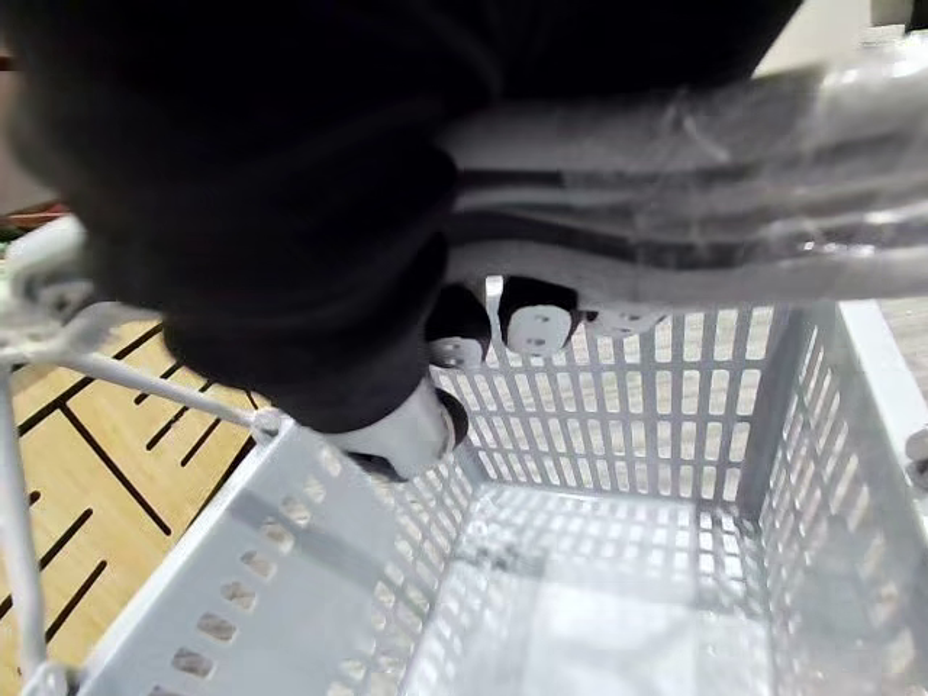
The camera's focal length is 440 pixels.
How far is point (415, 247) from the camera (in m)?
0.062
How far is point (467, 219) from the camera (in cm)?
7.0
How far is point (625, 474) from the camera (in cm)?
32.4
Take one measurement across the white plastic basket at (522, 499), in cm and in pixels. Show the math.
Physical size ≈ 24.0 cm
Edge pixels: (216, 499), (911, 499)
Apparent size = 911 - 216 = 695 px
